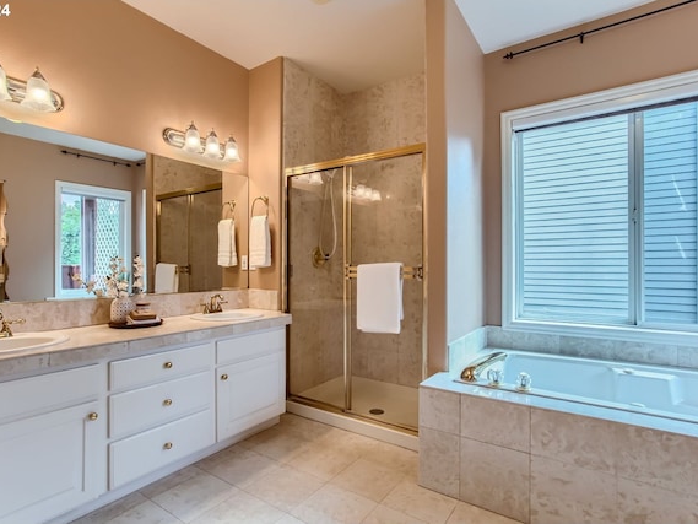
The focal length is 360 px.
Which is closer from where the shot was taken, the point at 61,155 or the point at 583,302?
the point at 61,155

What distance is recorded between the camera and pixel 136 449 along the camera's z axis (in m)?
1.77

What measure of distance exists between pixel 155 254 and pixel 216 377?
0.95 m

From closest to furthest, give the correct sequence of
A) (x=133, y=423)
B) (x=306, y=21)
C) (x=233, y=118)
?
(x=133, y=423) → (x=306, y=21) → (x=233, y=118)

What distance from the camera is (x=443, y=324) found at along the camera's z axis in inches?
83.2

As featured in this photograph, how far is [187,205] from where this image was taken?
265 centimetres

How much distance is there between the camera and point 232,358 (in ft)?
7.37

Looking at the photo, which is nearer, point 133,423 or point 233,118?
point 133,423

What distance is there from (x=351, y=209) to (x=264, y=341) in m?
1.18

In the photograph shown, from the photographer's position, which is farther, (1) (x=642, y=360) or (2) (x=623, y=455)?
(1) (x=642, y=360)

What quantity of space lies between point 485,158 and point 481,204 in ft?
1.16

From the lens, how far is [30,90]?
184cm

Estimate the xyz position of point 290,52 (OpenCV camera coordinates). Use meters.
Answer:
(-0.47, -1.66, 2.84)

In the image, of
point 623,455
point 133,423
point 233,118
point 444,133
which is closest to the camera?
point 623,455

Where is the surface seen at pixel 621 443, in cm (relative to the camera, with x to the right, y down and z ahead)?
(112, 74, 148)

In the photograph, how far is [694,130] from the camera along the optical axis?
2195mm

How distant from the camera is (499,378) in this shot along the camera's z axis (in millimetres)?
1925

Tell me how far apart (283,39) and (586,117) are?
2.21m

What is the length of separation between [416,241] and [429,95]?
974 millimetres

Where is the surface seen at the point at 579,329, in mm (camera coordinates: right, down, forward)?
(1543, 452, 2418)

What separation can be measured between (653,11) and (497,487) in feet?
9.23

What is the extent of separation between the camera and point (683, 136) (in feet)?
7.29

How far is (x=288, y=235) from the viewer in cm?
299
